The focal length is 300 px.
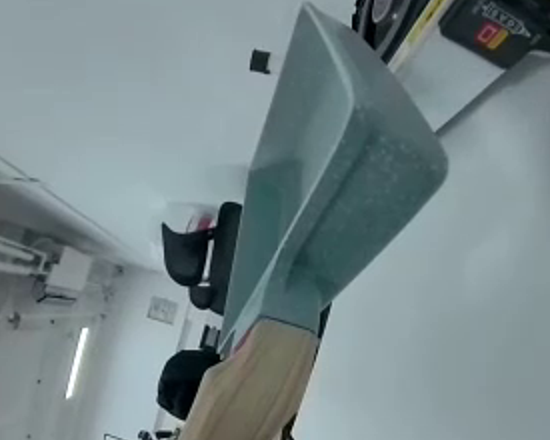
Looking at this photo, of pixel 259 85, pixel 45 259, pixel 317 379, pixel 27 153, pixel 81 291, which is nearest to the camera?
pixel 317 379

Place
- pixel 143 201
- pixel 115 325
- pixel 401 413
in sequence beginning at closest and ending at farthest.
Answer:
pixel 401 413, pixel 143 201, pixel 115 325

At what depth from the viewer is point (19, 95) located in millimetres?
714

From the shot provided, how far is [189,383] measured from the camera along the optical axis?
172.7cm

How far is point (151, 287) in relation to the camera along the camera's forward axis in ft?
15.178

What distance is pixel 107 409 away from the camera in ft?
12.102

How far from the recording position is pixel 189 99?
725 mm

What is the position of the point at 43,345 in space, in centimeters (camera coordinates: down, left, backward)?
(183.4, 368.5, -357.5)

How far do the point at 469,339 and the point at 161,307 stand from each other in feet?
16.227

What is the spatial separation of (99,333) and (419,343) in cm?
527.6

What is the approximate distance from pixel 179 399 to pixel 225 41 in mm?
1940

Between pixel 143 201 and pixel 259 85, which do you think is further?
pixel 143 201

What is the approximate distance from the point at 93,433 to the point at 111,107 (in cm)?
524.7

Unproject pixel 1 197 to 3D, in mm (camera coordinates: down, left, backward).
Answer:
(-363, 2228, -1937)

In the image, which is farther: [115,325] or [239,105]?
[115,325]

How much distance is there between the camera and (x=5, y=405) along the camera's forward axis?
2560mm

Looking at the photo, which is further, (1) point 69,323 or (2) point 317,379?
(1) point 69,323

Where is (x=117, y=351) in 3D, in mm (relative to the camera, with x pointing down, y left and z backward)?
(2064, 2543, -4105)

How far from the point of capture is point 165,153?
1.013m

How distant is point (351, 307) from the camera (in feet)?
1.322

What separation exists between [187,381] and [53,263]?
2469 millimetres

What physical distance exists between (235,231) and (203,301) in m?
1.006

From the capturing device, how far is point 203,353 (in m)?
1.951
